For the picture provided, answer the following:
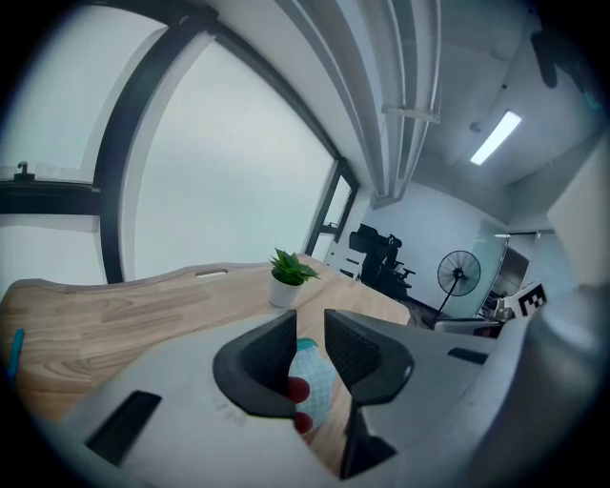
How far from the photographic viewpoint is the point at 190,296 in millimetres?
314

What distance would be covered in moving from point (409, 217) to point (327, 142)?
2.493 m

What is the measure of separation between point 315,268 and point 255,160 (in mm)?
755

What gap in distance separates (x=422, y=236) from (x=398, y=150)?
2.135m

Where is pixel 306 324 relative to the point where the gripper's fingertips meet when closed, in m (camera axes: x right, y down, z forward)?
(-0.009, 0.191, 0.282)

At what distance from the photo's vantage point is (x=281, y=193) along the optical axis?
3.579ft

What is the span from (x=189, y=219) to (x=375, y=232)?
6.887ft

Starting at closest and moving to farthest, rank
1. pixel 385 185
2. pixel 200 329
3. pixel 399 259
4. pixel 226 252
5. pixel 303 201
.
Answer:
pixel 200 329 → pixel 226 252 → pixel 303 201 → pixel 385 185 → pixel 399 259

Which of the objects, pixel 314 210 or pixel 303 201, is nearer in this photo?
pixel 303 201

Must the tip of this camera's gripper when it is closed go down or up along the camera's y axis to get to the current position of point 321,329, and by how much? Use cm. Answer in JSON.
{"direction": "down", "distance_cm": 20.8}

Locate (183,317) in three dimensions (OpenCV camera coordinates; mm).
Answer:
(-285, 175, 249)

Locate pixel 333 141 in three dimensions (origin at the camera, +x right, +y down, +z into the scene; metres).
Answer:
(0.254, -0.979, 1.217)

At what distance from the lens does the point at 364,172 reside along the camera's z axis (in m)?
1.698

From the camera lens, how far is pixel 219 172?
64.9 centimetres

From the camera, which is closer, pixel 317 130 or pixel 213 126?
pixel 213 126

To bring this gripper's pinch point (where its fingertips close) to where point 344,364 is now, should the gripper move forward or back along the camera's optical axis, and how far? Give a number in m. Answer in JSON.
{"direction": "back", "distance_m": 0.042}

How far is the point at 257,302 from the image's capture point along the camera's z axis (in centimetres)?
41.2

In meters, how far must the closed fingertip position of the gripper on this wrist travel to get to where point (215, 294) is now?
0.394

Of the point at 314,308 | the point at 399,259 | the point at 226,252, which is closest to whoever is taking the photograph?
the point at 314,308

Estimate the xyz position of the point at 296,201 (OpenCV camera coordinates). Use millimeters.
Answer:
(-91, -374, 1286)

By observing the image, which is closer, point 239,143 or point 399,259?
point 239,143

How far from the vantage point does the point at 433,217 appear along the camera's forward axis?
2.402 metres

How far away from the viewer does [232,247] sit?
0.906 meters

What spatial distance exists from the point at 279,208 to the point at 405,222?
2.791 m

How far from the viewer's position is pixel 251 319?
1.109ft

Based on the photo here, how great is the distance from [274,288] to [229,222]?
621 millimetres

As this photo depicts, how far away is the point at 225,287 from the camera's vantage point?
0.417 m
